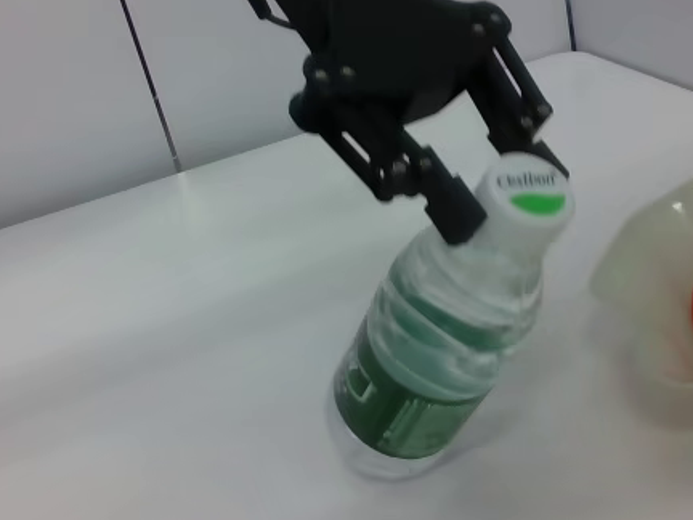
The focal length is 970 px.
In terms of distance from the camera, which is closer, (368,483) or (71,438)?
(368,483)

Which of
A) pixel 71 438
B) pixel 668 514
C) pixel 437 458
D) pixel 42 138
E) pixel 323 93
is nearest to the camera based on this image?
pixel 323 93

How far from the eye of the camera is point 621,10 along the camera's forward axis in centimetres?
83.5

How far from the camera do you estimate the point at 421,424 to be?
1.305ft

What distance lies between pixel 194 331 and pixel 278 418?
0.408 ft

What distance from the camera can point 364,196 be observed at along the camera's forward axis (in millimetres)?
739

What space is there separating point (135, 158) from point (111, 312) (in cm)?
25.1

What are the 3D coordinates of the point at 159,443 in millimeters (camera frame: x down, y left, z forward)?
(95, 97, 512)

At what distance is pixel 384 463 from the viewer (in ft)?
1.504

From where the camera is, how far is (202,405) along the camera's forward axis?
0.536 meters

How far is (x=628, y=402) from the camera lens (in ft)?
1.501

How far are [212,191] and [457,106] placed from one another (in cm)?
23.3

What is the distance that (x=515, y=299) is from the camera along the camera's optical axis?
0.361 m

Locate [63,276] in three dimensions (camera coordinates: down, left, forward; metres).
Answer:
(0.012, 0.211, 0.729)

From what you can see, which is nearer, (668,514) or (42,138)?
(668,514)

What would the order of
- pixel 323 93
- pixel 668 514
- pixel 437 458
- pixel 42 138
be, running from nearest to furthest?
pixel 323 93 → pixel 668 514 → pixel 437 458 → pixel 42 138

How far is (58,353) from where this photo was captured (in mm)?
625

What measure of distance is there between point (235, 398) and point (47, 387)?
0.131m

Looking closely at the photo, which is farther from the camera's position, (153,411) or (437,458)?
(153,411)

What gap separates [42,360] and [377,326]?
315 millimetres

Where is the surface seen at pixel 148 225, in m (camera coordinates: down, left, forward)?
(-0.028, 0.159, 0.783)

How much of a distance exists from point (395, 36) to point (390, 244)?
327 mm

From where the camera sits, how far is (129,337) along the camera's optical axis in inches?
24.49
